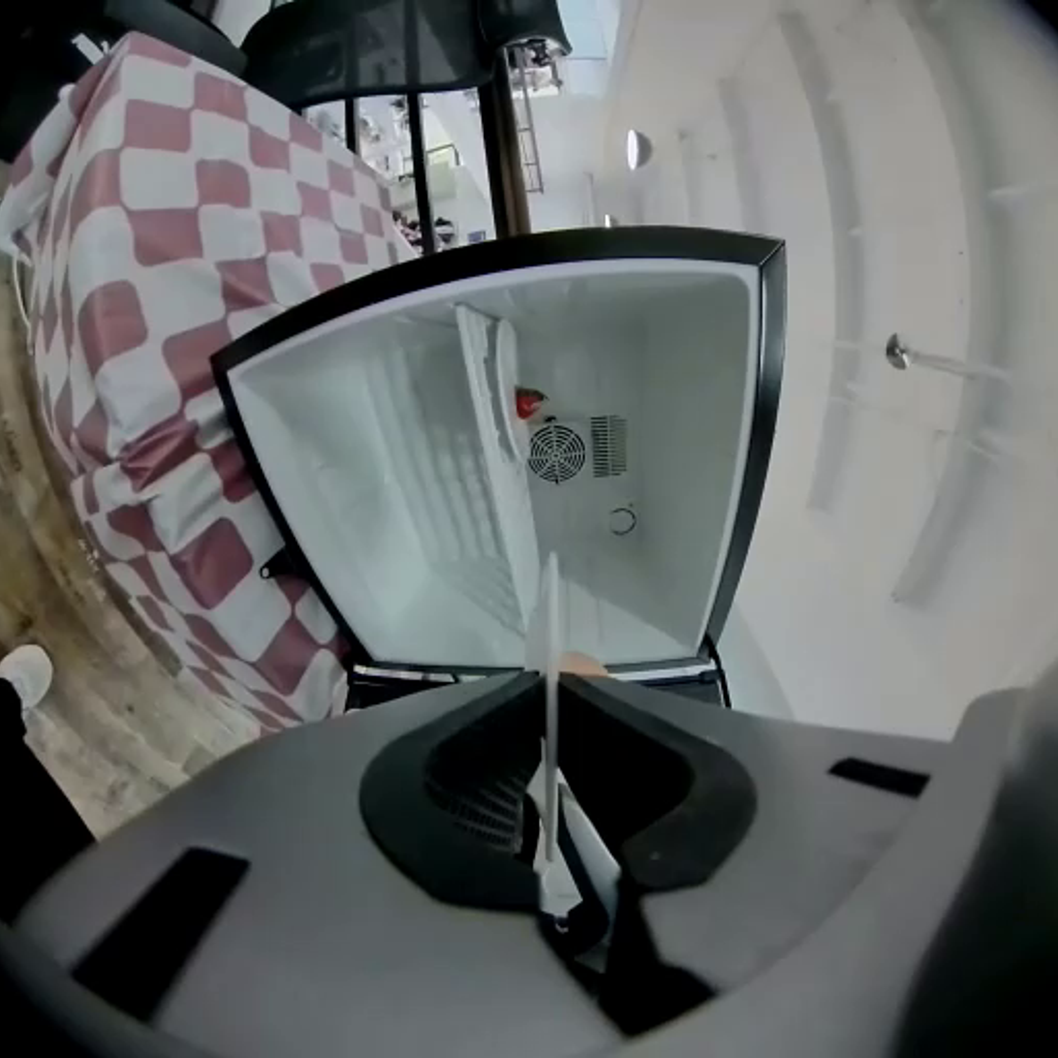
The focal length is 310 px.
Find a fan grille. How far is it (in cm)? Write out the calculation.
Location: (556, 457)
Edge pixels: (552, 482), (562, 427)
Size in pixels = √((562 - 552)² + (482 - 427)²) = 56 px
Actual size ≈ 7.7 cm
Depth = focal length × actual size / size in pixels = 310 × 7.7 / 56 = 42.6 cm
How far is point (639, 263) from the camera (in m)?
0.149
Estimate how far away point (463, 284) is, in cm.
16.0
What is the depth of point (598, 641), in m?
0.358
